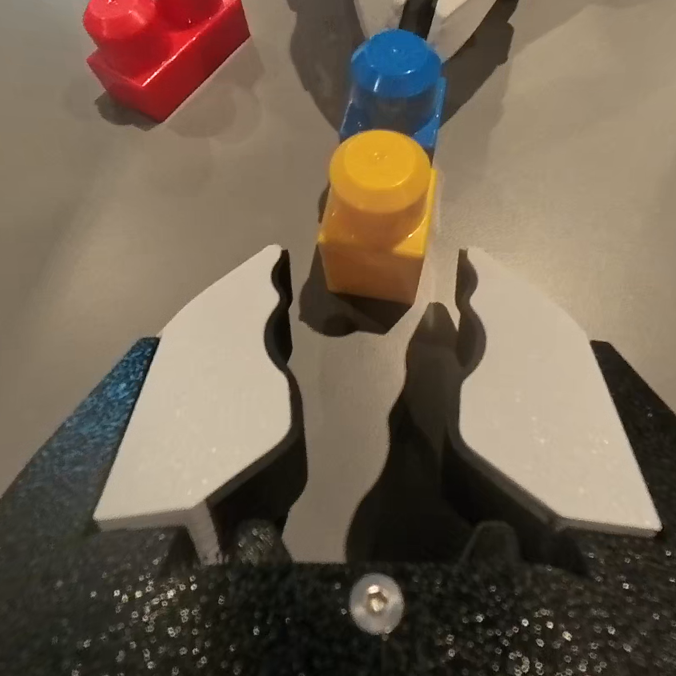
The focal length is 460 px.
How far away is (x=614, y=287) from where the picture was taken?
159mm

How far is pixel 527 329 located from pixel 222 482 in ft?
0.210

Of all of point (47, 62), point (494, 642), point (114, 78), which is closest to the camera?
point (494, 642)

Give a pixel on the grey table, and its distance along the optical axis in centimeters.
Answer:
[1,210], 18.7 centimeters

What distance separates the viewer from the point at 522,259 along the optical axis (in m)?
0.165

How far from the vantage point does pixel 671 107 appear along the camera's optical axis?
0.178 metres

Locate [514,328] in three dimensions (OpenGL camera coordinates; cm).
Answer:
(3.7, 0.3, -9.3)

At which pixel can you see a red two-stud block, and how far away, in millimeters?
(164, 38), 176 millimeters

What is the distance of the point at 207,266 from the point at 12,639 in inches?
5.18

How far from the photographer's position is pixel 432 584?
0.054m

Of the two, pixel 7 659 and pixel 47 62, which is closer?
pixel 7 659

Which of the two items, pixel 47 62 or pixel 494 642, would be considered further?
pixel 47 62

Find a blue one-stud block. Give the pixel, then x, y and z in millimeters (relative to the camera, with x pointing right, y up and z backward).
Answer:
(396, 85), at (17, 73, -122)

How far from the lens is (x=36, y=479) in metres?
0.072

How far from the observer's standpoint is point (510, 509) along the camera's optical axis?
0.068 meters

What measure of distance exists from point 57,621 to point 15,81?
239 millimetres

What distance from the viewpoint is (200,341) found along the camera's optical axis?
0.309 ft

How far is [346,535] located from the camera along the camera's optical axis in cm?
14.5

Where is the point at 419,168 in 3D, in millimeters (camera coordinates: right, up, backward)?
(21, 45, -113)

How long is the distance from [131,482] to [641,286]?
0.169 meters

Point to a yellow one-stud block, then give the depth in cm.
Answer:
[375, 210], 11.2 cm
